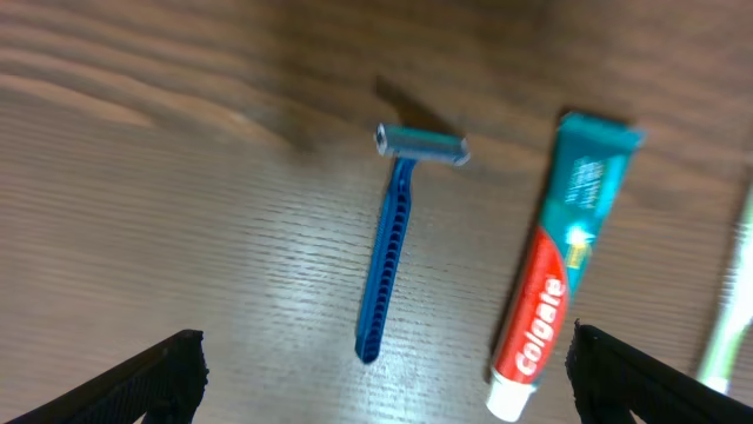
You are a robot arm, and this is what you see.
Operator: If you read the photo like a line of Hebrew text, does the toothpaste tube @ (597,143) come before or after the middle?
Robot: before
Operator: If I'm looking into the lens and want the toothpaste tube @ (597,143) moved next to the blue razor @ (412,145), do I move it to my left or right?
Robot: right
Operator: Would moving the gripper left in the camera's view bring it closer to the green toothbrush @ (735,311)?
Robot: no
Operator: Which way should the green toothbrush @ (735,311) slide to reach the nearer side edge of the photo, right or left?
Robot: right
